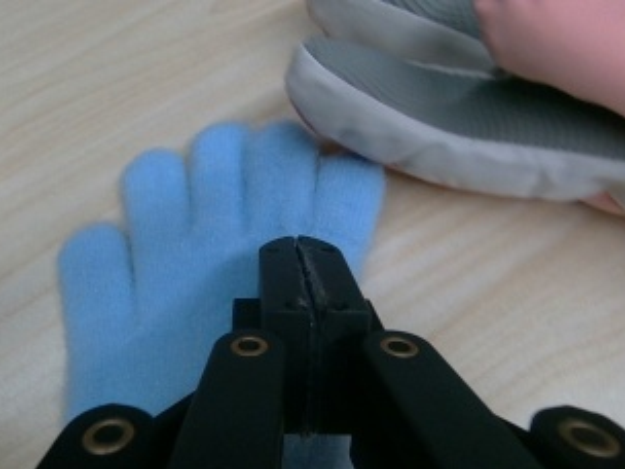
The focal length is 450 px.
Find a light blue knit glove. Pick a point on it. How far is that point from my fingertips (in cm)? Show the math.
Where the fingertips would meet: at (295, 276), depth ~ 11.4 cm
Light blue knit glove: at (155, 274), depth ~ 10.4 cm
Ahead = object depth - fingertip depth = 10.4 - 11.4 = -1.0 cm
Right of the fingertips ~ -3.3 cm
Down from the fingertips ~ -0.1 cm
Total distance = sqrt(ahead**2 + right**2 + down**2) = sqrt((-1.0)**2 + (-3.3)**2 + (-0.1)**2) = 3.4 cm
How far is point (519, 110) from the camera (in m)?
0.104
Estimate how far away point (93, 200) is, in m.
0.135
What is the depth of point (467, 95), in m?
0.109
